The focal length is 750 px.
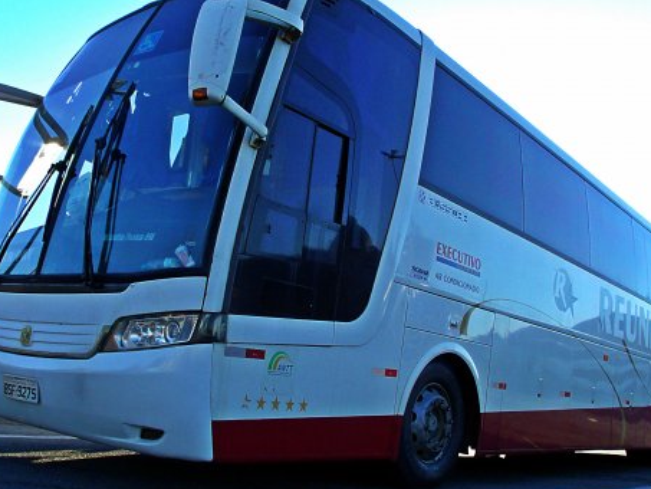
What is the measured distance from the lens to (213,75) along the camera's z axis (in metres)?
4.01

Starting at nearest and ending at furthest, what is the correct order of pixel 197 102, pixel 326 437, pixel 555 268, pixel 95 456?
pixel 197 102 → pixel 326 437 → pixel 95 456 → pixel 555 268

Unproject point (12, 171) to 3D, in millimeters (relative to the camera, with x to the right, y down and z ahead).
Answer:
(-2359, -547, 5574)

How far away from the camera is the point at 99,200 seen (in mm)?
4667

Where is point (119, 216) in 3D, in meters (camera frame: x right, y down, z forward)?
(-1.25, -0.17, 4.53)

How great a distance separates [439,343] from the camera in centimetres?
602

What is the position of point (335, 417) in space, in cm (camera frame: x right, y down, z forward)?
(6, 113, 487)

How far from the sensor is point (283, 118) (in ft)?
15.4

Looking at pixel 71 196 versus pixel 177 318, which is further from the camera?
pixel 71 196

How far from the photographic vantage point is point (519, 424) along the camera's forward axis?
7.27m

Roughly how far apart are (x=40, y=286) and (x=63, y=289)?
0.78ft

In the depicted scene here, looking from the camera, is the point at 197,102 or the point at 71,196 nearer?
the point at 197,102

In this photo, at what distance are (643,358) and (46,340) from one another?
902 cm

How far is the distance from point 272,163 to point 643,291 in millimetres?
8380

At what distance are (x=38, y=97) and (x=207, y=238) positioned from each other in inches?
108

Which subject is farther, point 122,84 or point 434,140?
point 434,140

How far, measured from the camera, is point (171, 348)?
408 centimetres

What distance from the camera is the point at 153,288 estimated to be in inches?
165

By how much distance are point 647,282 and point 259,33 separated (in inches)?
344

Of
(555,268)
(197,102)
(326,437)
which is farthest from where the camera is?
(555,268)

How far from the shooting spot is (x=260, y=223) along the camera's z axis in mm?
4452

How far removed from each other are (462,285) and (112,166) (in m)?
3.12

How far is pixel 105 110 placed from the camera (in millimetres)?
5085
